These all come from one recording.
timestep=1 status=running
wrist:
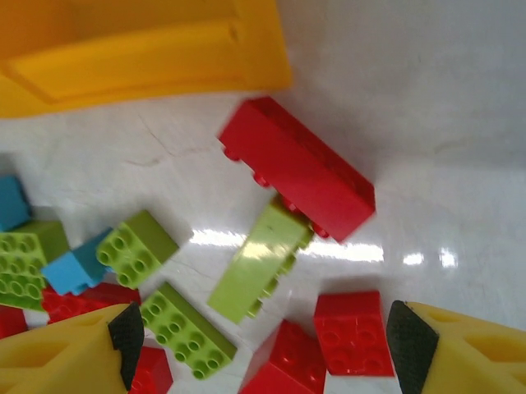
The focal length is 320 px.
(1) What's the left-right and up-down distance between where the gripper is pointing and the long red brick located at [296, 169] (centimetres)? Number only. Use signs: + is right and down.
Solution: 1.2, -3.0
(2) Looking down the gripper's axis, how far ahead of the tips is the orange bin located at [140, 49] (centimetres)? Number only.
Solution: 5.2
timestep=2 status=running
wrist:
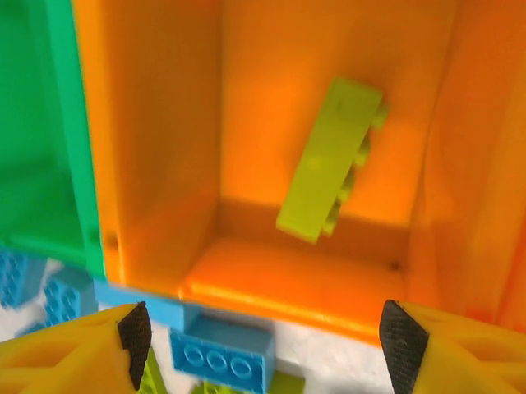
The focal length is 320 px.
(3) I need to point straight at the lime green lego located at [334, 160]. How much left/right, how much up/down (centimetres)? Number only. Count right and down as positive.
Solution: 2.7, -3.0
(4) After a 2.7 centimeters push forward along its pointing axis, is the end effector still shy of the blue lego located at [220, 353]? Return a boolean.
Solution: true
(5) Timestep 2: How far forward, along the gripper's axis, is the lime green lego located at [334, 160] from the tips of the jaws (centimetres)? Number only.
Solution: 5.2
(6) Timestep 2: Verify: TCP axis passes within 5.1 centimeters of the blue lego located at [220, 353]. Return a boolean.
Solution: false
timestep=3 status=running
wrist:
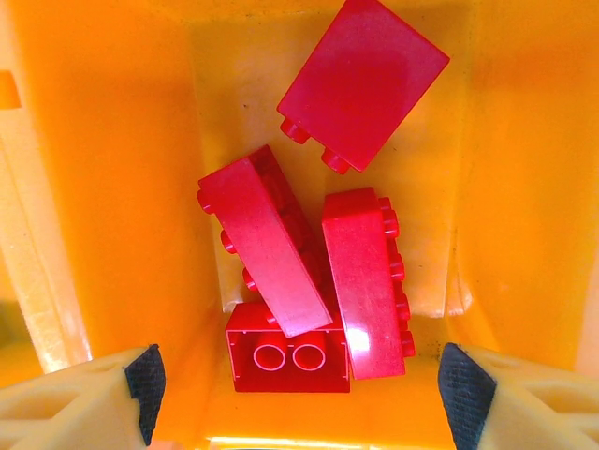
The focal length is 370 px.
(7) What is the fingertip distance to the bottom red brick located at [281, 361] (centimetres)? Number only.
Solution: 5.8
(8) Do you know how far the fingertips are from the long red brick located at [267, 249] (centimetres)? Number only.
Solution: 4.1
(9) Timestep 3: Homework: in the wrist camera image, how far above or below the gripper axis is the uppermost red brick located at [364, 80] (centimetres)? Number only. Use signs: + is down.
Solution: -6.4
